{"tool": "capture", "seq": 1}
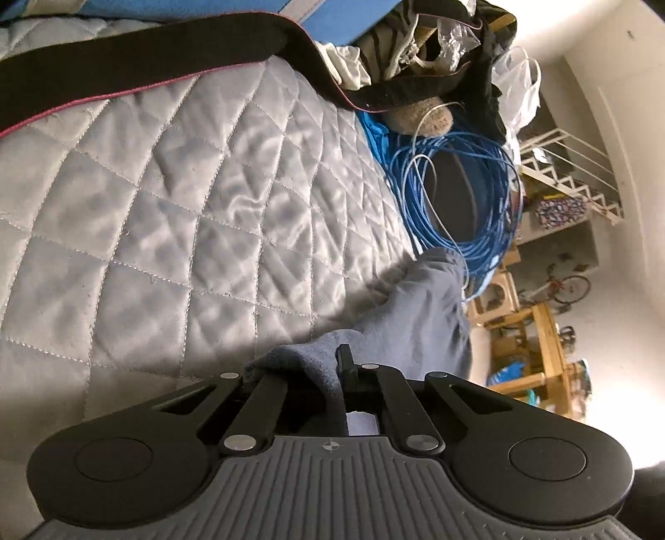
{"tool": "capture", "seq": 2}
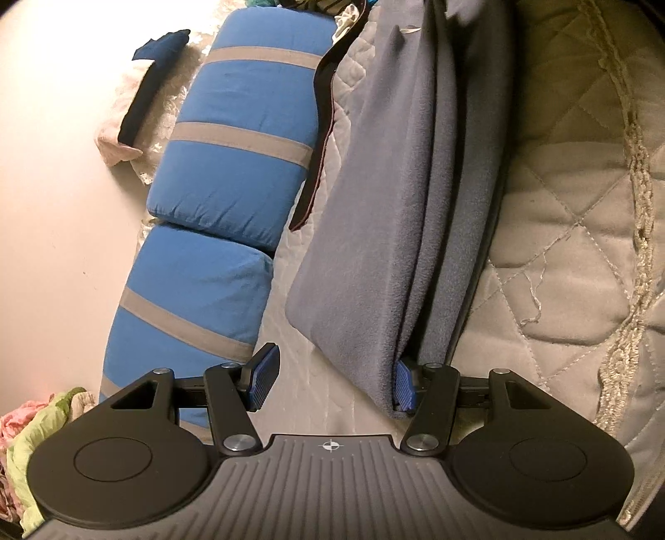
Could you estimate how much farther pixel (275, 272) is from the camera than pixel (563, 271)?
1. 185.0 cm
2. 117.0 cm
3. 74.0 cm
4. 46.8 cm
4
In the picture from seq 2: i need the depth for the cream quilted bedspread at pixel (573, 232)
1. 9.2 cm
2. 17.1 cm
1
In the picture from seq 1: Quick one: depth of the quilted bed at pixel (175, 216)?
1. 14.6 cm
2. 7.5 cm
1
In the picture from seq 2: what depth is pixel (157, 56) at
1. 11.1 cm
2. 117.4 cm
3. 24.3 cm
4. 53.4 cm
4
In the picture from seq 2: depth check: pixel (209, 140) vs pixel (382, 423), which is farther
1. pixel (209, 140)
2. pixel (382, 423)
1
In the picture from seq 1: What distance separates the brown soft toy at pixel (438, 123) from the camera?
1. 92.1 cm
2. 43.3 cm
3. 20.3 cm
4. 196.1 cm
2
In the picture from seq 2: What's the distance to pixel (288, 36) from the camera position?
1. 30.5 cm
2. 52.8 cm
2
